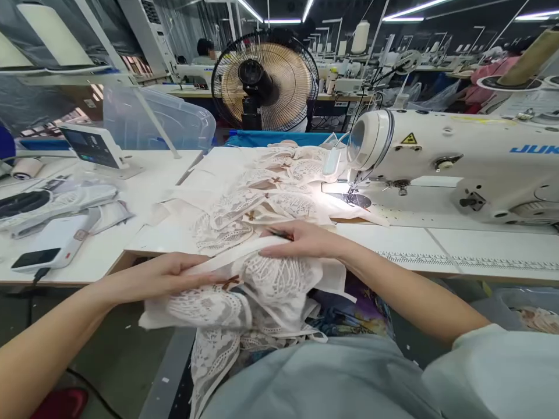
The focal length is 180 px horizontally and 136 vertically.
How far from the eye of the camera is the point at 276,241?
0.255m

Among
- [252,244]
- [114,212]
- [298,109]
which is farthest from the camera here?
[298,109]

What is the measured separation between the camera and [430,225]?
39.4cm

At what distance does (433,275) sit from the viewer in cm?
32.8

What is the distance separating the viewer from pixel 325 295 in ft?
1.653

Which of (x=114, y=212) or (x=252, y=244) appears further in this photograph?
(x=114, y=212)

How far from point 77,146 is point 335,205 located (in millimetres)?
749

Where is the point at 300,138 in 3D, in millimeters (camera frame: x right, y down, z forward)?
(94, -427, 835)

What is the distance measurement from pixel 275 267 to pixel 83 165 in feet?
2.517

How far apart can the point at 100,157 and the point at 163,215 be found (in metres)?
0.334

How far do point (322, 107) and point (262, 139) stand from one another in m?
1.244

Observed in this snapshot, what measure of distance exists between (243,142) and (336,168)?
2.087ft

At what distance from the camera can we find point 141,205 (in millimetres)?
444

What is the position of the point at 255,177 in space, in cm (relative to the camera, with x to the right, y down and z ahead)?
(-6.1, -10.7, 46.7)

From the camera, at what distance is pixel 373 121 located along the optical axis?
9.99 inches

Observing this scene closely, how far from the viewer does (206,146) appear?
80.1 cm

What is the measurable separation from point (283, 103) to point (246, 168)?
0.603 meters

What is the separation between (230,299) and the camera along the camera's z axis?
0.235 metres

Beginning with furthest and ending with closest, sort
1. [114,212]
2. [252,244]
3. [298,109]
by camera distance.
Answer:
[298,109] > [114,212] > [252,244]

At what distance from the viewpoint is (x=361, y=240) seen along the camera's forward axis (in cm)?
36.4

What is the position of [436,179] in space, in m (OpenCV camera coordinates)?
(0.386, -0.097, 0.451)

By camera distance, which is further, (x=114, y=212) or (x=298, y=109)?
(x=298, y=109)
